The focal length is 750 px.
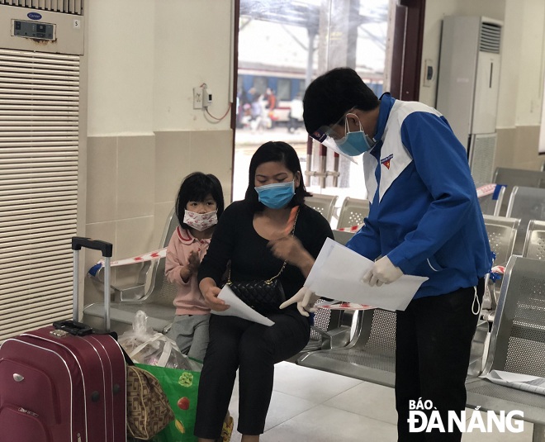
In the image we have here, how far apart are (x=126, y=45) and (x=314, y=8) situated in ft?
8.47

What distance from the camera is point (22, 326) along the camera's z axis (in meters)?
3.99

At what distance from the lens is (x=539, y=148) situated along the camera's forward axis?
1090 cm

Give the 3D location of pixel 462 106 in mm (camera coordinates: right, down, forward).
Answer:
(2000, -1211, 7887)

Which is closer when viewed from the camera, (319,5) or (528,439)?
(528,439)

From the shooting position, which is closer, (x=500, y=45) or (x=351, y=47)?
(x=351, y=47)

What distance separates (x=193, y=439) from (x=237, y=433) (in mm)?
497

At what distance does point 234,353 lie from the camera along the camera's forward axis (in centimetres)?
305

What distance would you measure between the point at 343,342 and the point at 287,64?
3349 millimetres

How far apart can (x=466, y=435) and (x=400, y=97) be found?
15.4 ft

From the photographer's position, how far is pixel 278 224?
3309 mm

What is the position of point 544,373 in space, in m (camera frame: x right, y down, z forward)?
(1.16, 0.65, 3.18)

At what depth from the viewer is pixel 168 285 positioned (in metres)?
4.39

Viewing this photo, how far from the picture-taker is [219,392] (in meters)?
2.97

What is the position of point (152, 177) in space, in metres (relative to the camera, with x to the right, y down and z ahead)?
(-0.76, -0.28, 4.75)

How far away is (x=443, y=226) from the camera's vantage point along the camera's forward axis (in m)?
2.16

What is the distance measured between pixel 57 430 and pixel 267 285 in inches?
40.0

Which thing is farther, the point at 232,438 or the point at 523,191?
the point at 523,191

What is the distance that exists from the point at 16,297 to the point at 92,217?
69 cm

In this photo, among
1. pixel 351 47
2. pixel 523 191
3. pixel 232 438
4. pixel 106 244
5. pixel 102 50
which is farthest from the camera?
pixel 351 47

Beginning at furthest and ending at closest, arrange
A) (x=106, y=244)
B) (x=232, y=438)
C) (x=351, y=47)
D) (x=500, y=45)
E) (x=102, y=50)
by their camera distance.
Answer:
1. (x=500, y=45)
2. (x=351, y=47)
3. (x=102, y=50)
4. (x=232, y=438)
5. (x=106, y=244)

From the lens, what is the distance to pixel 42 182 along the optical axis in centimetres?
401

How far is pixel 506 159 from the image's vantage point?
9.57m
